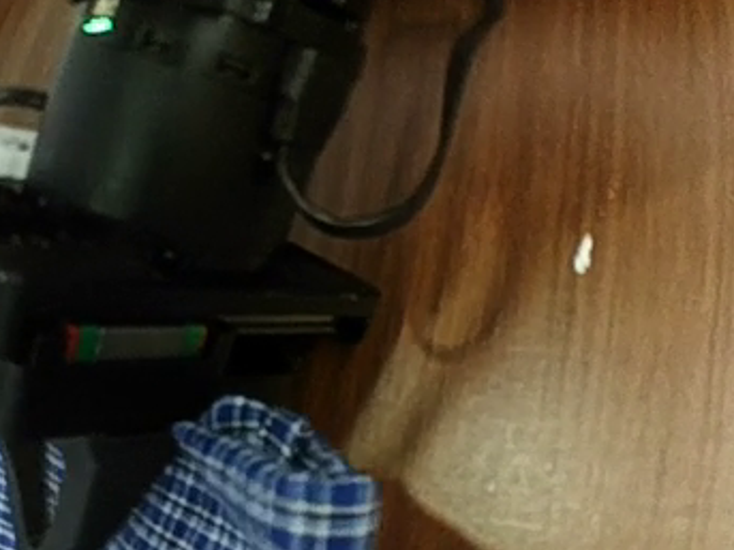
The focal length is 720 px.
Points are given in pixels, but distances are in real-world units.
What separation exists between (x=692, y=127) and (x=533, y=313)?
0.067 metres

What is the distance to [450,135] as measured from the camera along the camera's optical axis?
0.658 ft

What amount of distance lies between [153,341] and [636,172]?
0.129 meters

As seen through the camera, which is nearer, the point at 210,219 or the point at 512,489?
the point at 210,219

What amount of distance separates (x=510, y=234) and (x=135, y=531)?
0.382 feet

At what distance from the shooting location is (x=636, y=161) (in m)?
0.180

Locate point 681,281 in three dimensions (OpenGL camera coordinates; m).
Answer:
(0.077, -0.001, -0.165)

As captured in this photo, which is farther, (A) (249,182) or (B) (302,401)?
(B) (302,401)

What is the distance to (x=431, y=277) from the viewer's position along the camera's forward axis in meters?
0.186

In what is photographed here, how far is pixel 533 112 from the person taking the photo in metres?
0.195

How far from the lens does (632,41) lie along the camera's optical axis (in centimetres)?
19.4

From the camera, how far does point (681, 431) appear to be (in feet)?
0.498

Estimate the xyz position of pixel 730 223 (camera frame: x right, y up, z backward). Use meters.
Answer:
(0.091, 0.013, -0.166)

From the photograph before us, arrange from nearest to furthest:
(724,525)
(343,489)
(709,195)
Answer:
(343,489) < (724,525) < (709,195)

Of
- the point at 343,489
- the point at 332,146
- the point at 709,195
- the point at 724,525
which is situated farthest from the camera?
the point at 332,146

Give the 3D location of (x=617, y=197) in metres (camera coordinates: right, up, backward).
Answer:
(0.065, 0.020, -0.178)

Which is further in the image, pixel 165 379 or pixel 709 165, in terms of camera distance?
pixel 709 165

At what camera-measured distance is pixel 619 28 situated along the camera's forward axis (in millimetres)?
197

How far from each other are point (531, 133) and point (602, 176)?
24 mm

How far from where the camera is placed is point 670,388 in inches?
6.15

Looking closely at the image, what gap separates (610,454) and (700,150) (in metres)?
0.082

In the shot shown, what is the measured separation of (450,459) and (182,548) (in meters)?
0.065

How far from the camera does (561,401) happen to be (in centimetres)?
16.4
